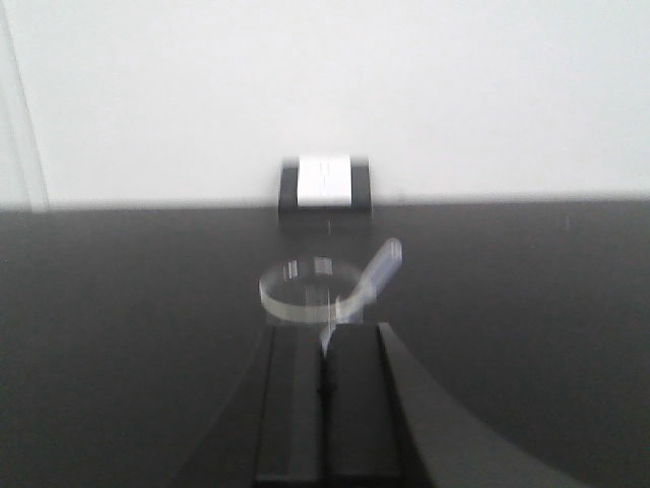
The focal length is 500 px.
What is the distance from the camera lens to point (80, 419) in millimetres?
386

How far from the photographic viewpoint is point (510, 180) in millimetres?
849

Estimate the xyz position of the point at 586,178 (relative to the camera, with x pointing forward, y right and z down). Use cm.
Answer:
(84.0, 43.6, -8.3)

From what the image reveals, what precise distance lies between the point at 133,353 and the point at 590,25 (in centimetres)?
77.2

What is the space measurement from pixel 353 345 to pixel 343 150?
75.5 centimetres

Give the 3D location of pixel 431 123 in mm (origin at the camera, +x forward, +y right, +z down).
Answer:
(824, 176, -172)

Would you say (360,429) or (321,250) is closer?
(360,429)

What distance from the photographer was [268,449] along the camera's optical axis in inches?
3.00

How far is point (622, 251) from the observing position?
2.073 ft

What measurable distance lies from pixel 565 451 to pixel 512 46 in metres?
0.629

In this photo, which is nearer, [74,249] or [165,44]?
[74,249]

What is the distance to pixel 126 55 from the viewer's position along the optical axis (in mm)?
807

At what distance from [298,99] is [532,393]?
0.583 meters

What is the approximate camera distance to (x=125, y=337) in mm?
495

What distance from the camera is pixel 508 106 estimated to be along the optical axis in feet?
2.652

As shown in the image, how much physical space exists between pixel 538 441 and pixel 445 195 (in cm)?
56.2

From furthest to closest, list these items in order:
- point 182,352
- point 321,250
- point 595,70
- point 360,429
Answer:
point 595,70 → point 321,250 → point 182,352 → point 360,429

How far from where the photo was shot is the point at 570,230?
708 millimetres

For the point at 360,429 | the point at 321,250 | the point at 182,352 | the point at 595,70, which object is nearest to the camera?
the point at 360,429

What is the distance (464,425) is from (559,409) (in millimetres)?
345

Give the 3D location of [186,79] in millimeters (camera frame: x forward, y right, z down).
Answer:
(816, -222, -240)

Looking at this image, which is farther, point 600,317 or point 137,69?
point 137,69

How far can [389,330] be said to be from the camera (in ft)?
0.375
